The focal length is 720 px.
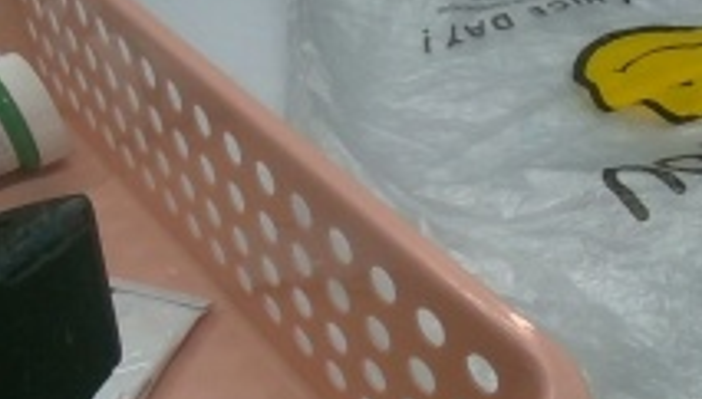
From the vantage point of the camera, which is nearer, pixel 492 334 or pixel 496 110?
pixel 492 334

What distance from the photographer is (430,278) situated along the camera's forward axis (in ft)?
0.459

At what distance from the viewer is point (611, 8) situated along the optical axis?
39.9cm

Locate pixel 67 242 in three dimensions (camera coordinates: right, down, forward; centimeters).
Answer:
(-2.9, 0.5, 7.9)

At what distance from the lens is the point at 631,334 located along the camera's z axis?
22.9cm

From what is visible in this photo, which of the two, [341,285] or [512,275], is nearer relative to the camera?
[341,285]

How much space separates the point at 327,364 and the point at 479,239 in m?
0.095

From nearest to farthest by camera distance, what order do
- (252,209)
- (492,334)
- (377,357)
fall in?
(492,334), (377,357), (252,209)

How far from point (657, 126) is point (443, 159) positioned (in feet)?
0.340

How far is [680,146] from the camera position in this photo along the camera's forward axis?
0.306 metres

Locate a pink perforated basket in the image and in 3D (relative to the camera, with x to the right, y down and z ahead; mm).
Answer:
[278,222], at (-18, 6, 184)

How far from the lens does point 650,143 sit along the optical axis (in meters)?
0.306

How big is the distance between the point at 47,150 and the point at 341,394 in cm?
15.4

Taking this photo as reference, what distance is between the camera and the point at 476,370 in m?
0.137

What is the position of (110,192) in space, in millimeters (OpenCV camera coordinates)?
(-88, -2, 279)

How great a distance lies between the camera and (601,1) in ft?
1.330

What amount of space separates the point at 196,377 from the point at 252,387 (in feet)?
0.056

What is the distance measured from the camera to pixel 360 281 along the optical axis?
161 millimetres
